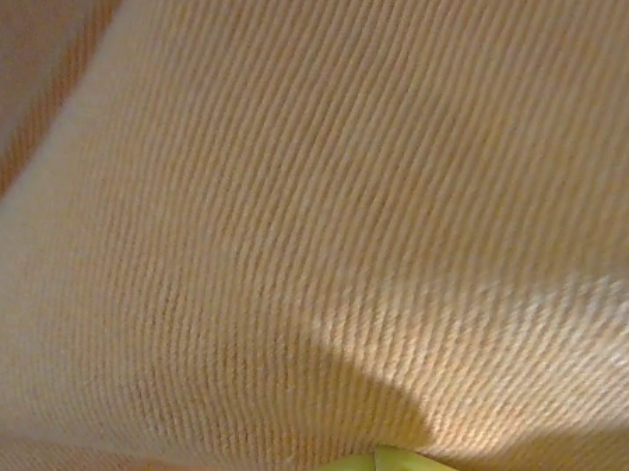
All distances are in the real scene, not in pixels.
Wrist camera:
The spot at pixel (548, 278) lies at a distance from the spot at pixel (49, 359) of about eight centimetres.
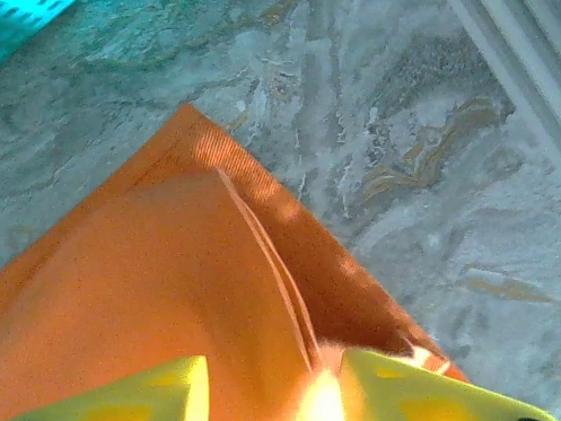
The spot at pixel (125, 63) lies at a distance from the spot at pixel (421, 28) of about fourteen centimetres.
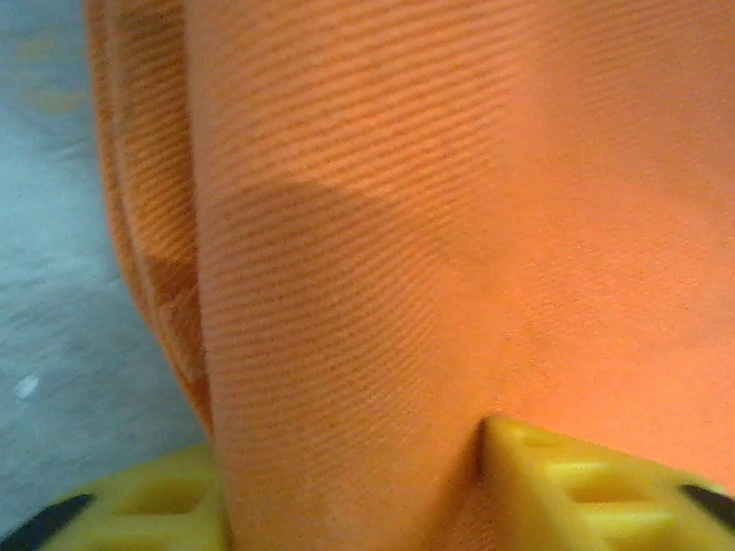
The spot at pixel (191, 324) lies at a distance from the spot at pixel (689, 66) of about eleven centimetres.
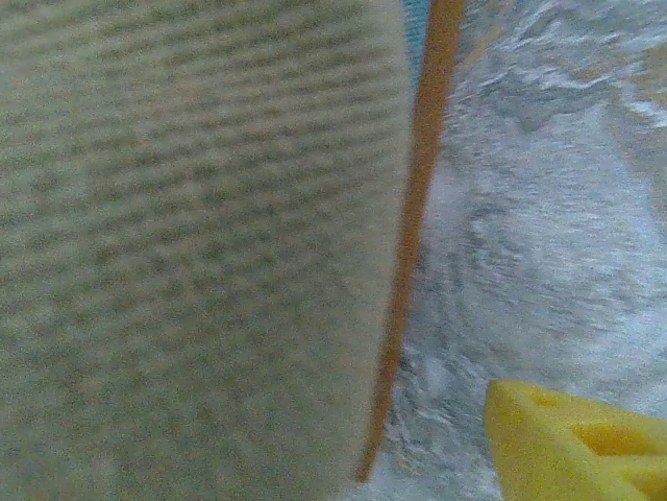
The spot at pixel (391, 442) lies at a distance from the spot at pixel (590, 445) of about five centimetres.
